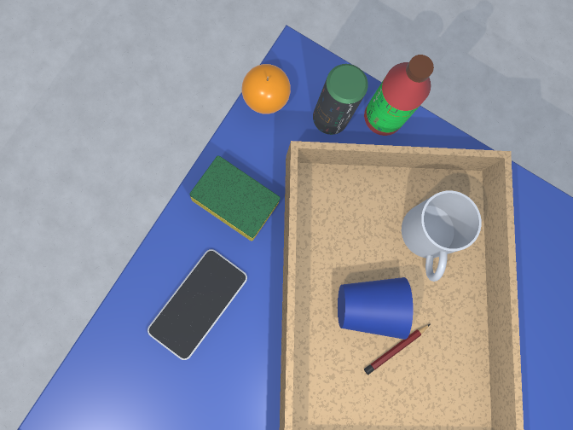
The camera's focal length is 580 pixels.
1. What's the camera's distance to the point at (88, 12)? [mm]
1741 mm
2. What's the camera's distance to the phone near (197, 305)? [mm]
791 mm
3. What's the camera's distance to the bottle near (399, 95)? [mm]
737 mm
4. What's the camera's distance to the mug near (443, 227)? [mm]
843 mm
5. What's the camera's distance to the cup near (377, 307)? [mm]
743 mm
6. What's the camera's distance to the point at (371, 192)? [mm]
846 mm
7. Estimate the distance between the camera and the point at (244, 268). [mm]
814 mm
